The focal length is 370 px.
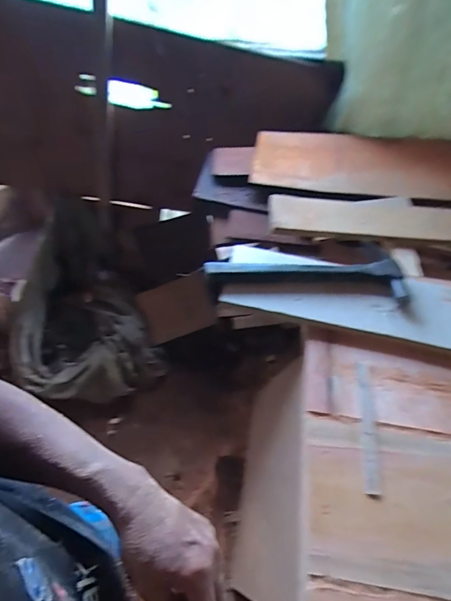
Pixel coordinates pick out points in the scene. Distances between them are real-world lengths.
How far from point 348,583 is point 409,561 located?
73 millimetres

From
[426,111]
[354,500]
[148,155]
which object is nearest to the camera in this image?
[354,500]

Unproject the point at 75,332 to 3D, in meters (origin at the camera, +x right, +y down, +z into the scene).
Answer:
(-0.525, 0.113, 1.298)

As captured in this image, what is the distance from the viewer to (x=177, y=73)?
3.300 ft

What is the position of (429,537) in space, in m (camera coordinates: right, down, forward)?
(0.228, 0.265, 0.414)

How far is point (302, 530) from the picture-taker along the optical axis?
415 mm

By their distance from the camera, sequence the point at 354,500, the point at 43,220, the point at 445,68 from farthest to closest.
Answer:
1. the point at 43,220
2. the point at 445,68
3. the point at 354,500

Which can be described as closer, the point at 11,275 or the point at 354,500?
the point at 354,500

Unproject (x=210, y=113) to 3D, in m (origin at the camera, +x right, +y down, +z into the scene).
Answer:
(-0.047, -0.572, 1.131)

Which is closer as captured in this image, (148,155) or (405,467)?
(405,467)

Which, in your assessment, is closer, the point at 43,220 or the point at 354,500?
the point at 354,500

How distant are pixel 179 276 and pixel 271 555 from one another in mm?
953

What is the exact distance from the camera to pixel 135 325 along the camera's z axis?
132.5 centimetres

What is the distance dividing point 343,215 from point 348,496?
1.927ft

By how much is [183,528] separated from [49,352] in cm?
111.1

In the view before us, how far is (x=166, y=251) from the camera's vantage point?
141.3cm

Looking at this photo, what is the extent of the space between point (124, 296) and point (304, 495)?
1026 mm

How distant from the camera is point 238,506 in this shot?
1.170 m

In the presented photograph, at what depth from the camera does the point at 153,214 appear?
1.348 m

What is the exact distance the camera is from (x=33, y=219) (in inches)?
54.83

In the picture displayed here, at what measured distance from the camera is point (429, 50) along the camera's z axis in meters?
0.774

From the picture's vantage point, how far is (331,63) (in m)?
1.033

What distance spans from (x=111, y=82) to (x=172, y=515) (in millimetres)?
1109
